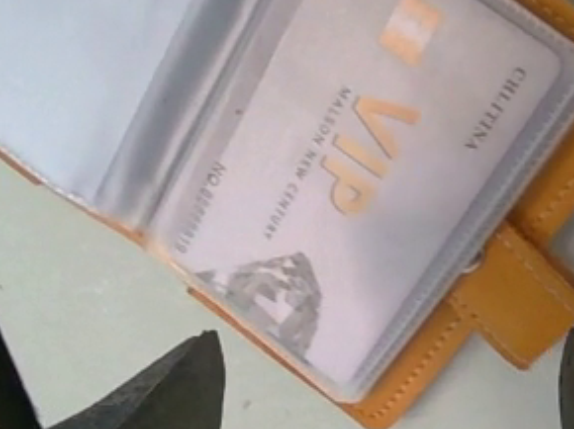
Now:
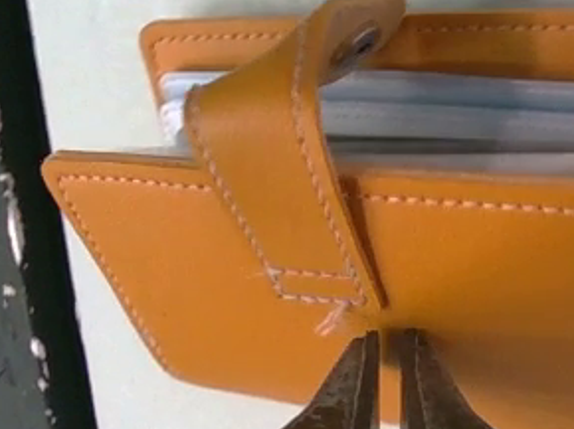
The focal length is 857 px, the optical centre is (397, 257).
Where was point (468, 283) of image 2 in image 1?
out of view
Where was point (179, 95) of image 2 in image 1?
out of view
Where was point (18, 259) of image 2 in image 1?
out of view
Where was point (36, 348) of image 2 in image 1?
out of view
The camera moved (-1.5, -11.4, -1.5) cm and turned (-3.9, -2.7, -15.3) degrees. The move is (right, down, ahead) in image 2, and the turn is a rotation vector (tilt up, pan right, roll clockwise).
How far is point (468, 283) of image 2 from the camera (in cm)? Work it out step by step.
Match in image 1: out of view, so can't triangulate
Estimated depth: about 13.3 cm
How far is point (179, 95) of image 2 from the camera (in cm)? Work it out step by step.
Match in image 1: out of view, so can't triangulate
Estimated depth: about 17.3 cm
